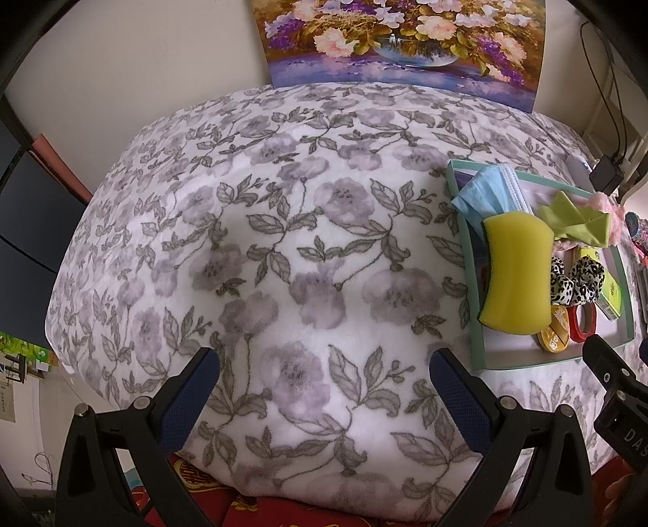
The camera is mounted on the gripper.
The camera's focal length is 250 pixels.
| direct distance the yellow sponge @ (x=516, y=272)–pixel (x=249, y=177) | 13 in. |
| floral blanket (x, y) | (x=284, y=243) |
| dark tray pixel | No dark tray visible. |
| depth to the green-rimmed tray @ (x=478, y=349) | 7 in. |
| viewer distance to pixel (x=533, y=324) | 5 in. |
